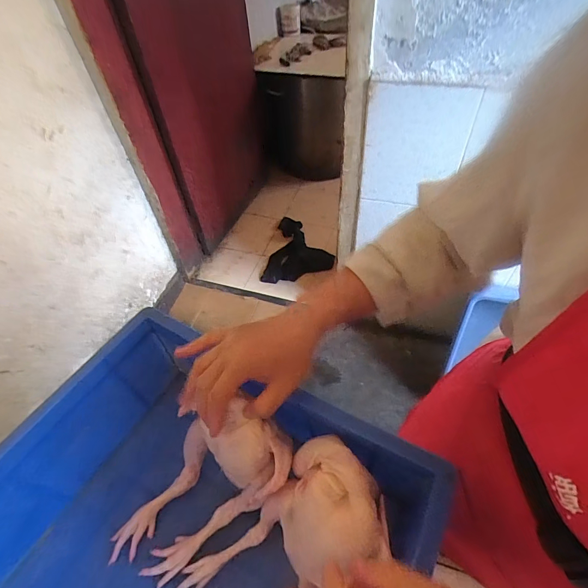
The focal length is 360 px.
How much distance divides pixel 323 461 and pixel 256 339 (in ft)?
0.450

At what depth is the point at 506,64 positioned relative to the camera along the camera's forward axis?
79.2cm

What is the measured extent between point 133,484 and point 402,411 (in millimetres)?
1128

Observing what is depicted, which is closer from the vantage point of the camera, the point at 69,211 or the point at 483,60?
the point at 483,60

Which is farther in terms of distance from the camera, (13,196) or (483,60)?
(13,196)

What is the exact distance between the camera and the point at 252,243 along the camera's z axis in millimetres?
1904

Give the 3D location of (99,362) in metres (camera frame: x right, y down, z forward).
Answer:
(-0.236, 0.083, 0.434)

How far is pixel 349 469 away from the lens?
0.335 meters

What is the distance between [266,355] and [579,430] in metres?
0.244

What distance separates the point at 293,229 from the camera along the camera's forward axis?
80.32 inches

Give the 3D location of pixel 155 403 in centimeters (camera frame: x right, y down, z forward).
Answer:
(-21.0, 16.5, 54.1)

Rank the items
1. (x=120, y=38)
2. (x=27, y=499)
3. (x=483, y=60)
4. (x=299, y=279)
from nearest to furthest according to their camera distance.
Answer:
(x=27, y=499)
(x=483, y=60)
(x=120, y=38)
(x=299, y=279)

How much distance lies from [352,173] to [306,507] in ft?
3.149

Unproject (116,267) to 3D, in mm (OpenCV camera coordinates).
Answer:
(-655, -98, 1321)

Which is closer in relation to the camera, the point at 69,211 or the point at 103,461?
the point at 103,461

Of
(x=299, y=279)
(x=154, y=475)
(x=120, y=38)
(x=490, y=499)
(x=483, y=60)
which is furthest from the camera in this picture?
(x=299, y=279)

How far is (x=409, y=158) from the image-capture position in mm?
1007

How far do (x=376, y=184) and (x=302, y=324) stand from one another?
2.703 ft

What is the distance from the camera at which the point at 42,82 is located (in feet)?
2.952

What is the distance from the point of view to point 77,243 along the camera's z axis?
1.130 m

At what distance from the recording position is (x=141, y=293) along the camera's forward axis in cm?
149.6

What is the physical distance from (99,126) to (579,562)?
4.385ft

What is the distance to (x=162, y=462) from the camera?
19.20 inches
